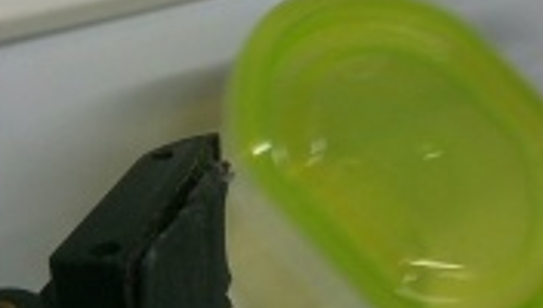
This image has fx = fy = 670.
Work out which of the spot at pixel (393, 161) and the spot at pixel (106, 35) is closer to the camera.
Answer: spot at pixel (393, 161)
Which is at a greater distance from the camera, the spot at pixel (20, 146) or the spot at pixel (325, 133)?
Answer: spot at pixel (20, 146)
What's the camera's distance to the spot at pixel (146, 229) (centimeters)? Number only.
Answer: 7.7
Depth of the spot at pixel (405, 281) from the viewer (centimeters)? Number only.
Answer: 14.3
What's the depth to the spot at pixel (112, 180) (centimeters)? Number only.
Answer: 19.7
